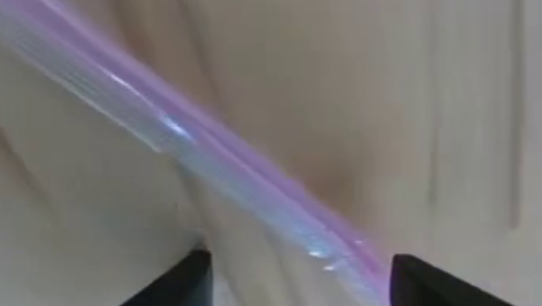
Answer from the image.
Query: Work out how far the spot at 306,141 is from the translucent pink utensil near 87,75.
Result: That's roughly 3.9 cm.
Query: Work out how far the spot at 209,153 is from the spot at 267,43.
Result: That's roughly 2.1 cm.
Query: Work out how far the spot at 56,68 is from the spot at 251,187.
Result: That's roughly 3.8 cm.
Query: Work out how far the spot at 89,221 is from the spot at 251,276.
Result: That's roughly 3.4 cm.
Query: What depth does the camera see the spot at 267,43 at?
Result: Depth: 8.3 cm.
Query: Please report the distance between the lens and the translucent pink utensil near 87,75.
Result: I'd estimate 7.6 cm.
